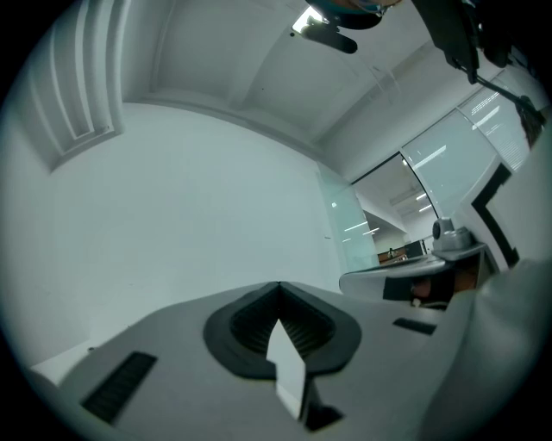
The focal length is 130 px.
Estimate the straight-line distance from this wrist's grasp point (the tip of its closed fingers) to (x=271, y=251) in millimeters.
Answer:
652

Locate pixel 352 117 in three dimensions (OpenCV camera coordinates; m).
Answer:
(1.287, -1.746, 1.700)

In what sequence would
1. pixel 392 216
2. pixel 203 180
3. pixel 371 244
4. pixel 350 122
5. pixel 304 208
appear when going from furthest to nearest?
1. pixel 392 216
2. pixel 350 122
3. pixel 371 244
4. pixel 304 208
5. pixel 203 180

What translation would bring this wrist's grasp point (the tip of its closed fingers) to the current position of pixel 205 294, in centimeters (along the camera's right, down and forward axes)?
(-32.5, 28.1, 37.9)

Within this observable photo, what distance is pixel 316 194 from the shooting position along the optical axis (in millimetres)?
1241

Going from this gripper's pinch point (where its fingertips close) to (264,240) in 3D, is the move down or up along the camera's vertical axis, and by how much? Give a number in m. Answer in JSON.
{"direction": "down", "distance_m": 0.072}

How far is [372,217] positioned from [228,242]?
3082 mm

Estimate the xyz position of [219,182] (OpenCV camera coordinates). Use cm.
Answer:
(-34.9, -22.7, 73.7)

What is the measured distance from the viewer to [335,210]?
4.345 feet

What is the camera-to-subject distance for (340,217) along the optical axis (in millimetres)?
1320

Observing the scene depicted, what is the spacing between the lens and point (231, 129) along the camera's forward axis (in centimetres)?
98.4

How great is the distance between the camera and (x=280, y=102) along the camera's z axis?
1403mm

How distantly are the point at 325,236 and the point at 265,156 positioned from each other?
864 mm

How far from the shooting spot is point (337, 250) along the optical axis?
108.2cm

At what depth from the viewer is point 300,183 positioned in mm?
1164

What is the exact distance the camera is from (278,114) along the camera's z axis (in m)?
1.56

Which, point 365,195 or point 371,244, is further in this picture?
point 365,195

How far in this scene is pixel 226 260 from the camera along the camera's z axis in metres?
0.60

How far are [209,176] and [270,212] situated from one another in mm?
447

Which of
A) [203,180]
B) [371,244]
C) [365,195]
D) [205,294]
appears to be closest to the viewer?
[205,294]

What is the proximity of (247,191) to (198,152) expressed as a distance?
1.397ft

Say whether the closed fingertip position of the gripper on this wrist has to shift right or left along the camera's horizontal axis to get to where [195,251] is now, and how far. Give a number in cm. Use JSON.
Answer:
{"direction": "left", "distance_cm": 38.5}

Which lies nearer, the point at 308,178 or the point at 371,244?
the point at 308,178

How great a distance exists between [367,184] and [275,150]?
225.5 centimetres

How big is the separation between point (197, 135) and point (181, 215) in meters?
0.65

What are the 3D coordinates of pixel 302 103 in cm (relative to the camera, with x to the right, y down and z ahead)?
(35.2, -161.7, 144.3)
